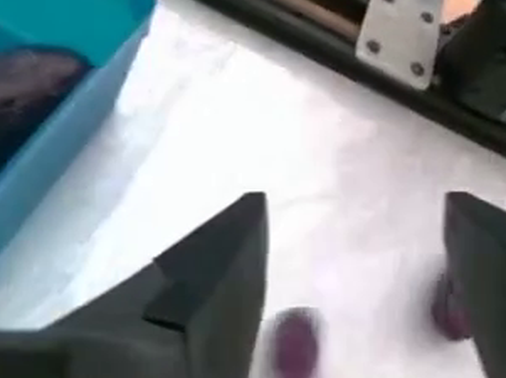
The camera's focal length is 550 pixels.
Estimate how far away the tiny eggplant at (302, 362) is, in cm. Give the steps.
Real size ≈ 2.0 cm
Endpoints: (272, 366), (319, 361)
Size in the image = sqrt((319 - 272)^2 + (366 - 361)^2) = 47 px
Depth = focal length * real size / size in the image = 550 * 2.0 / 47 = 23.4 cm
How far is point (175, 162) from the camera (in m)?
0.251
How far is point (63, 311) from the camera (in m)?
0.198
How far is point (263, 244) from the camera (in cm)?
9.5
